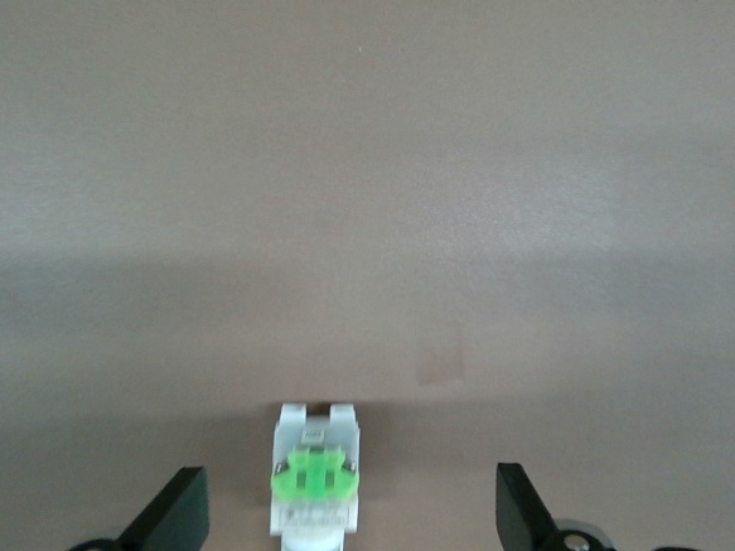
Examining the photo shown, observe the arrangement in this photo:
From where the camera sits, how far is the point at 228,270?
21.8 centimetres

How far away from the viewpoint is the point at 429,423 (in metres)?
0.233

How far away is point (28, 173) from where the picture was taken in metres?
0.206

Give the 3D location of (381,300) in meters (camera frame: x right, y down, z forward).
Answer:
(0.007, 0.012, 0.227)

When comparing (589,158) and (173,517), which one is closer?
(173,517)

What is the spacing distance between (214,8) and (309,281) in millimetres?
123

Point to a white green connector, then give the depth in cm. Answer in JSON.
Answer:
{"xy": [312, 487], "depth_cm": 20.4}

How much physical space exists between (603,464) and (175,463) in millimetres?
211

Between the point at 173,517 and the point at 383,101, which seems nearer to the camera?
the point at 173,517

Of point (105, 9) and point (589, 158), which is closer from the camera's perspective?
point (105, 9)

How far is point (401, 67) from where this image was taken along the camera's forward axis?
22.4cm

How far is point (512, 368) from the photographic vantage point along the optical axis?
0.237 metres

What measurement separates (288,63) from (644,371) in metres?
0.231

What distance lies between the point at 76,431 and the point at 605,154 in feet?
0.908

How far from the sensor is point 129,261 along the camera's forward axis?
0.213 m

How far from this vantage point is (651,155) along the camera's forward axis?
0.242 metres

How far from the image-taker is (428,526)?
235 mm

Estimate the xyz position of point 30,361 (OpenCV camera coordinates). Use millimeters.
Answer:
(-142, 36, 209)
